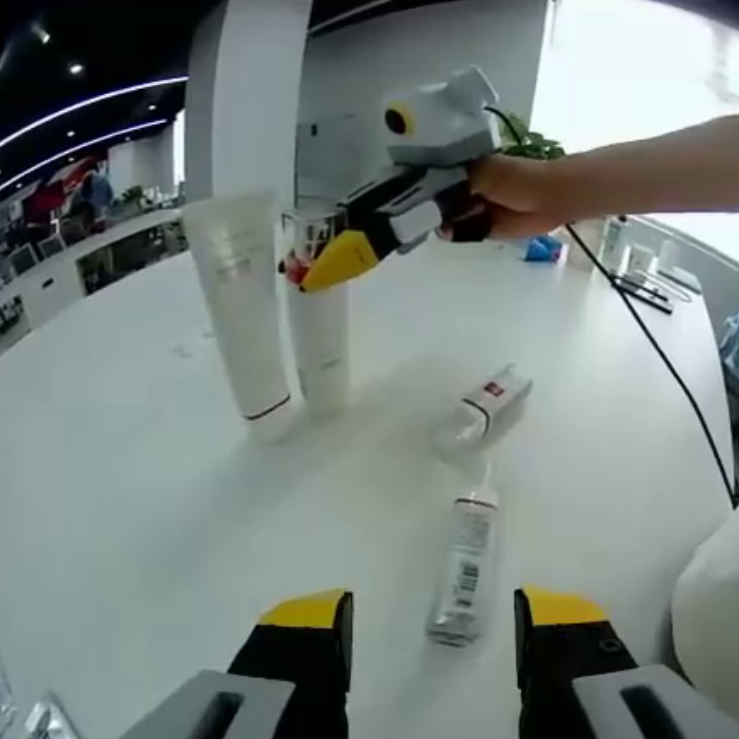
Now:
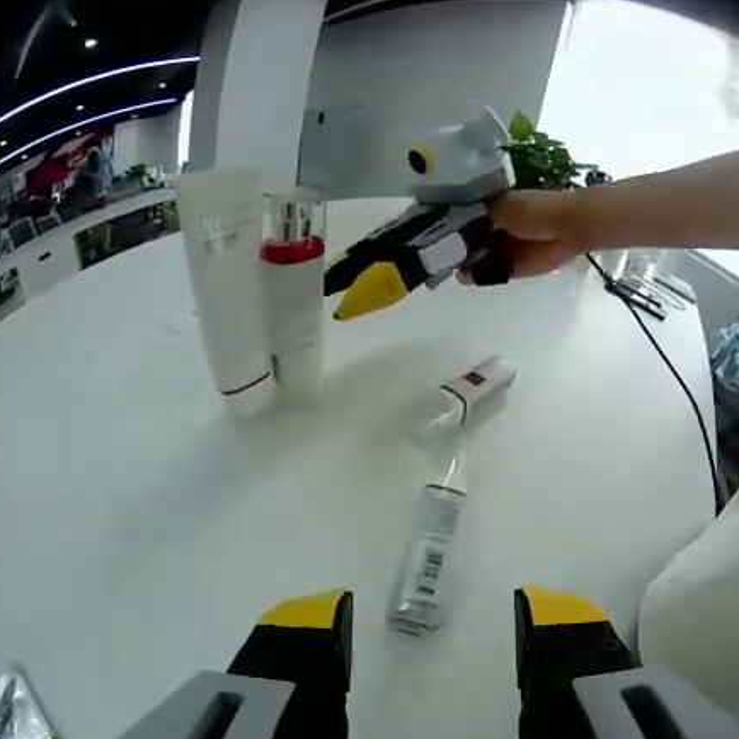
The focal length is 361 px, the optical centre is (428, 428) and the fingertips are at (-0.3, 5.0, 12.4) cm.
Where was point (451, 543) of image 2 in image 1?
[484, 555]
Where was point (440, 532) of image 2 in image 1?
[473, 545]
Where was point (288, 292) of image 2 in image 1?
[307, 313]
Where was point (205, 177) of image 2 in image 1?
[213, 204]
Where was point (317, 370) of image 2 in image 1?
[342, 390]
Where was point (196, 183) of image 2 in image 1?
[205, 210]
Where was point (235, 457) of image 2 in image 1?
[259, 479]
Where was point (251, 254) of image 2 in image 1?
[266, 279]
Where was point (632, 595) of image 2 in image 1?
[655, 591]
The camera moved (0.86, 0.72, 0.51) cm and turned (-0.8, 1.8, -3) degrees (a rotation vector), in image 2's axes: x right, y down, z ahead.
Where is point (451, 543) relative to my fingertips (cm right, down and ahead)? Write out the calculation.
Match in image 1: (484, 555)
Lens distortion: too large to triangulate
Depth by eye ≈ 18.5 cm
Right of the camera ≈ 1.2 cm
Down from the camera ≈ 6.1 cm
From the fingertips = (right, down, depth) − fingertips = (1.2, 6.1, 18.5) − (-0.3, 5.0, 12.4) = (1.5, 1.1, 6.1) cm
Would closing now pinch that exact spot? no
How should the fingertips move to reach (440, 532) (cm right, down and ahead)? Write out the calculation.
Match in image 1: (473, 545)
Lens distortion: too large to triangulate
Depth by eye ≈ 18.7 cm
Right of the camera = (x − centre x) × depth / focal length = (440 − 428) × 18.7 / 361 = 0.6 cm
Down from the camera = (y − centre y) × depth / focal length = (532 − 428) × 18.7 / 361 = 5.4 cm
From the fingertips = (right, down, depth) − fingertips = (0.6, 5.4, 18.7) − (-0.3, 5.0, 12.4) = (0.9, 0.4, 6.3) cm
Would closing now pinch that exact spot? no
